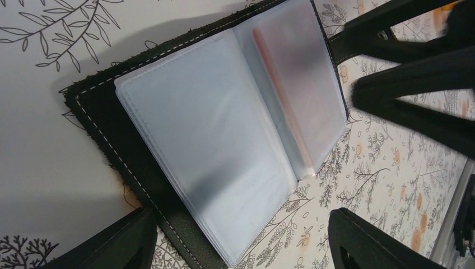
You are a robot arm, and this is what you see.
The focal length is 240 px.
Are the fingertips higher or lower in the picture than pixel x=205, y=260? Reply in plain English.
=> The fingertips are higher in the picture.
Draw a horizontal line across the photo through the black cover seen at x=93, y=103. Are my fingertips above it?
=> No.
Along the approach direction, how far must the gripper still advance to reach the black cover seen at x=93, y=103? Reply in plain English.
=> The remaining forward travel before the fingers are even with the black cover seen at x=93, y=103 is 0.3 inches.
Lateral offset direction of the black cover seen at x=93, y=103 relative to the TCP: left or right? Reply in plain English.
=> To grasp the black cover seen at x=93, y=103, the jaws have to slide left.
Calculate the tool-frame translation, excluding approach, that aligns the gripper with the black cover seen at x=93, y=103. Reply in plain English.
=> The alignment correction needed for the black cover seen at x=93, y=103 in the gripper frame is 2.1 inches to the left and 1.8 inches up.
